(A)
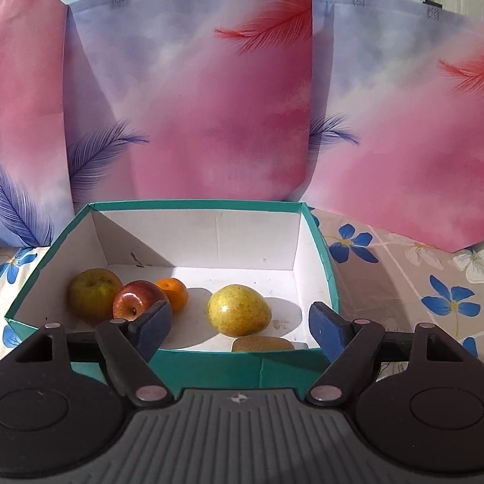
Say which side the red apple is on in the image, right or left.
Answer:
Left.
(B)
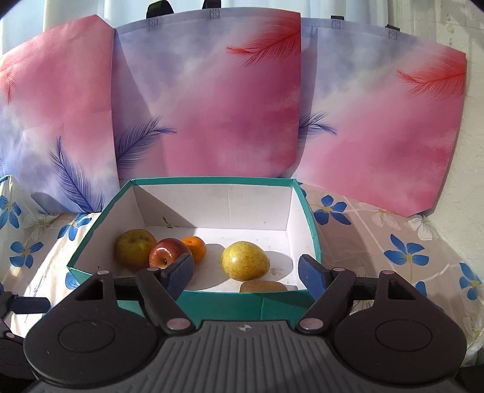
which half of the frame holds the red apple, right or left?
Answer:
Left.
